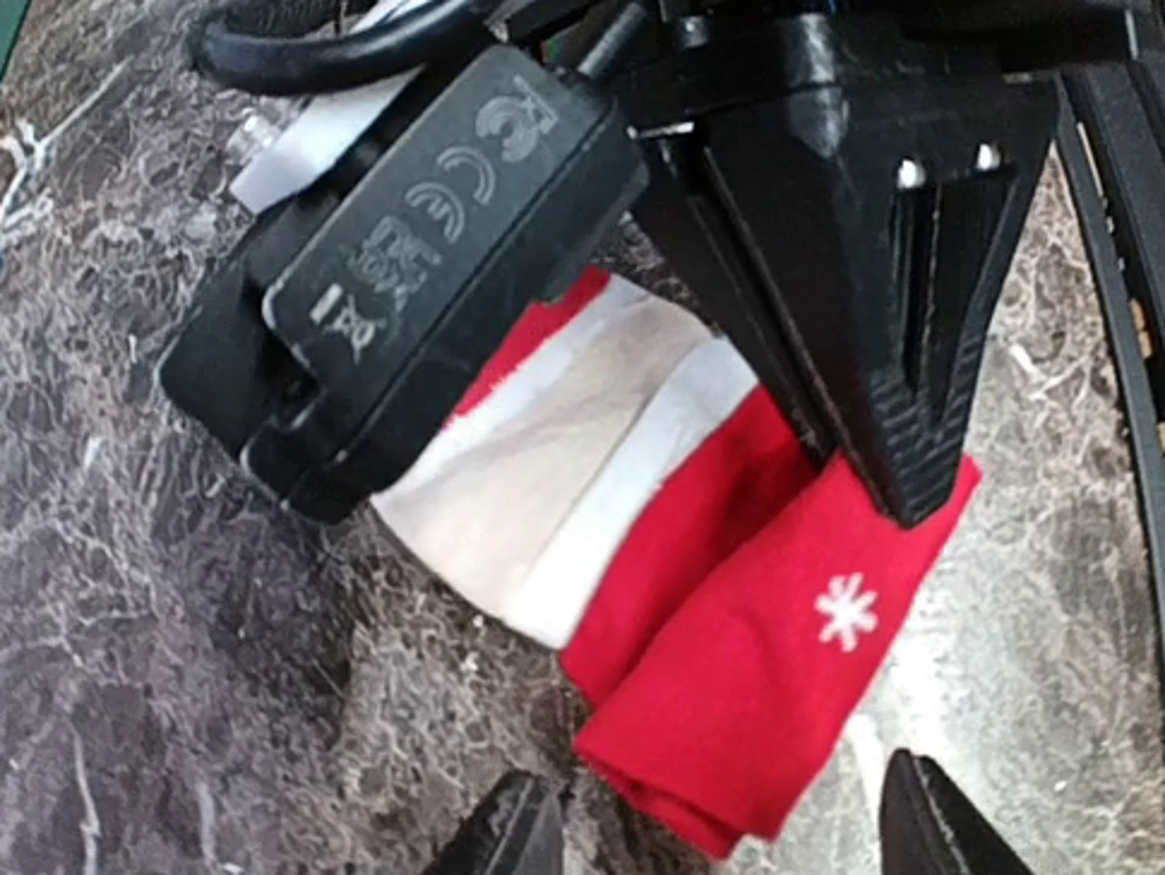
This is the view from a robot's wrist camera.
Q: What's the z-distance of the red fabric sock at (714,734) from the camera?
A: About 12.1 cm
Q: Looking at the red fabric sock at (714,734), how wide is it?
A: About 3.2 cm
